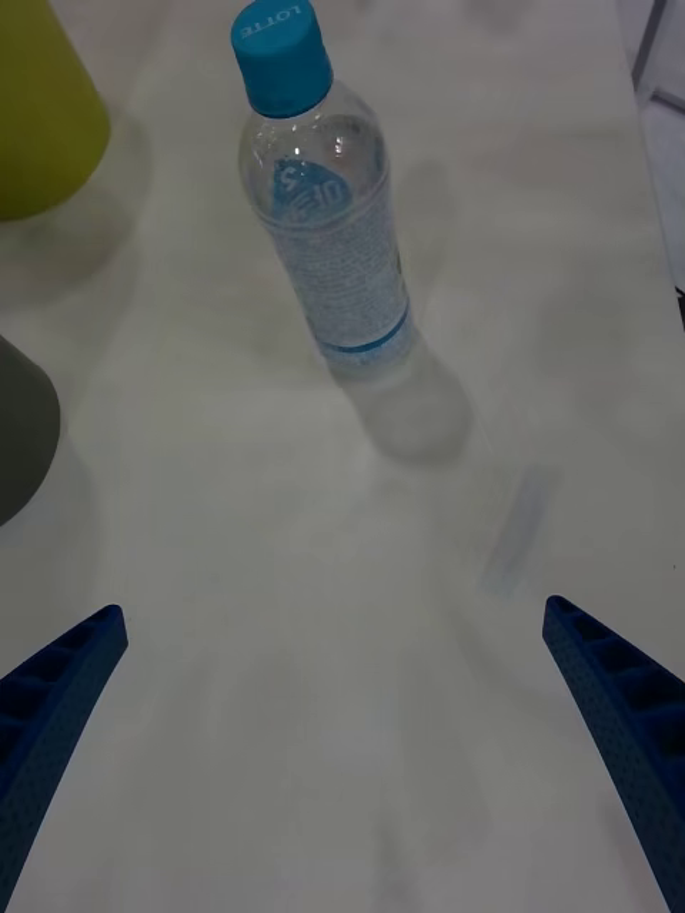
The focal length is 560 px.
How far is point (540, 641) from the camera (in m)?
0.302
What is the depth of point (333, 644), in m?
0.324
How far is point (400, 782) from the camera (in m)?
0.295
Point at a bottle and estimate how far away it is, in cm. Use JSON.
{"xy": [328, 230], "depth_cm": 23.9}
